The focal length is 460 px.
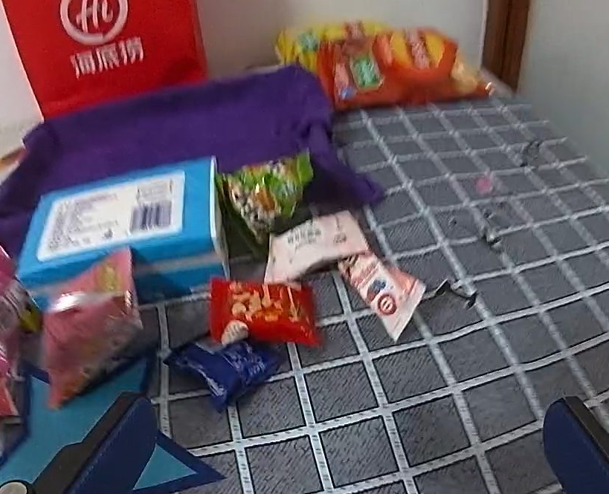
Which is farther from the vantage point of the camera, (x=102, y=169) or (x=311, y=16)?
(x=311, y=16)

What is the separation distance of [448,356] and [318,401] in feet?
0.281

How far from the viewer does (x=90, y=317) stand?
25.4cm

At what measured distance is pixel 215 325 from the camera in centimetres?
27.6

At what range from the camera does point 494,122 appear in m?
0.476

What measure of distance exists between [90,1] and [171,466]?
0.486 m

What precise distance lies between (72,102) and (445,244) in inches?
19.11

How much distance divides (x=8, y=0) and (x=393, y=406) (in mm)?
579

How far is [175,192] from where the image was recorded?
1.046 ft

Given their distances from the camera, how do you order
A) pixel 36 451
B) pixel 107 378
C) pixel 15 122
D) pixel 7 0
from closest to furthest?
1. pixel 36 451
2. pixel 107 378
3. pixel 7 0
4. pixel 15 122

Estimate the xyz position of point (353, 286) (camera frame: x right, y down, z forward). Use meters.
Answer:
(0.034, 0.028, 0.319)

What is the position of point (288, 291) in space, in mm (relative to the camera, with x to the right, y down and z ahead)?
(-11, 29, 300)

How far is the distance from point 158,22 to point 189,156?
17.9cm

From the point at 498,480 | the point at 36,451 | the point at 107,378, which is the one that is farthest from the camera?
the point at 107,378

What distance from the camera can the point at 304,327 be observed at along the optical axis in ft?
0.924

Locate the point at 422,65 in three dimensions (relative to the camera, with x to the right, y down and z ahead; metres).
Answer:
(0.133, -0.213, 0.492)

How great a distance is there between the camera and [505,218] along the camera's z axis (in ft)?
1.166

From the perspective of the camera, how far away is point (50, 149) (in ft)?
1.576

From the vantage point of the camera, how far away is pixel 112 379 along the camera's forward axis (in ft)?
0.913

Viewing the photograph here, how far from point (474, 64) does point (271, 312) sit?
0.663m

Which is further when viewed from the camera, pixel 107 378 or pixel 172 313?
pixel 172 313

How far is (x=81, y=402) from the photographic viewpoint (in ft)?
0.868

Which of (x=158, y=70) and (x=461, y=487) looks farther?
(x=158, y=70)
